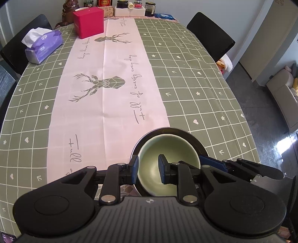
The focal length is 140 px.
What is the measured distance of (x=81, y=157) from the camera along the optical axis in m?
0.26

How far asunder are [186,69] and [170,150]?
1.118ft

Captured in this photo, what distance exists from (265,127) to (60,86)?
83.81 inches

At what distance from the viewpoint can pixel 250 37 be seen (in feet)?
2.88

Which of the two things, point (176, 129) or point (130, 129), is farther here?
point (130, 129)

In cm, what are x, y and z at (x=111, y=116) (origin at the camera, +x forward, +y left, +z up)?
(31.5, 8.8, 1.9)

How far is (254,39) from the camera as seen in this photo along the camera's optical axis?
1534 millimetres

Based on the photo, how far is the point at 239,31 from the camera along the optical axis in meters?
0.87

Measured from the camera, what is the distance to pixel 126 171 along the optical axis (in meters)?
0.10

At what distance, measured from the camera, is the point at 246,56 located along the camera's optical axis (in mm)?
1844

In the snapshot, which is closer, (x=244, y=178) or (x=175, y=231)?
(x=175, y=231)

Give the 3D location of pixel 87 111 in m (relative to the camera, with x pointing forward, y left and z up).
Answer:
(0.311, 0.151, 0.033)

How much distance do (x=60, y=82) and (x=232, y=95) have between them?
1.884 ft

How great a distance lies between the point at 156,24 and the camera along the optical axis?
623mm

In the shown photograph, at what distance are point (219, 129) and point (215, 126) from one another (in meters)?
0.01

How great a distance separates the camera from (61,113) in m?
0.30

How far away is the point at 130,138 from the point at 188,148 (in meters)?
0.14

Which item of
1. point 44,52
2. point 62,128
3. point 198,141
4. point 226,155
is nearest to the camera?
point 198,141

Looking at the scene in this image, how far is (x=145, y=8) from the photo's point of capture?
63.9 centimetres

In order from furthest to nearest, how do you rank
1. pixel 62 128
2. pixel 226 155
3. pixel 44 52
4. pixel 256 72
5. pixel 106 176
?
pixel 256 72
pixel 44 52
pixel 226 155
pixel 62 128
pixel 106 176

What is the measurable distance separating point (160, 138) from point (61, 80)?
0.35m

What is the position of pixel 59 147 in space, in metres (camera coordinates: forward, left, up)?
(0.258, 0.200, -0.050)

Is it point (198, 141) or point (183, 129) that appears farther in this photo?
point (183, 129)
